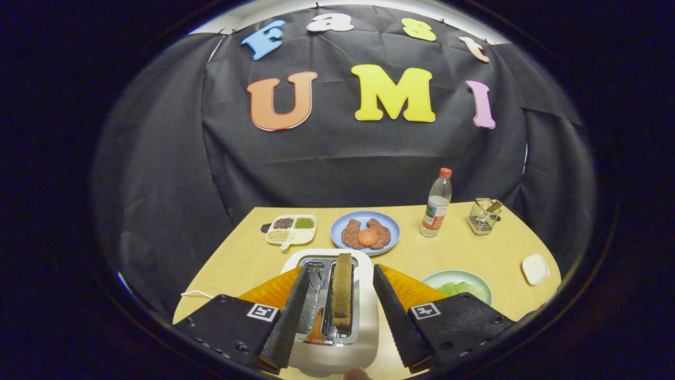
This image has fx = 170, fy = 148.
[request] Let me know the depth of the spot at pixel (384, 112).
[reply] 0.621 m
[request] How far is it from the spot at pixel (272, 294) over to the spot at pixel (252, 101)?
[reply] 0.824 m
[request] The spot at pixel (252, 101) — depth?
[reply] 0.575 m
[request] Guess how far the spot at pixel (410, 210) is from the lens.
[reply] 0.625 m
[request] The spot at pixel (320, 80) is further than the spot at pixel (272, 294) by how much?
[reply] 0.482 m
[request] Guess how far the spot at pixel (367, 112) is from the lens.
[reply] 0.626 m
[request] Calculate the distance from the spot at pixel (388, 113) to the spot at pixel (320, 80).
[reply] 0.339 m
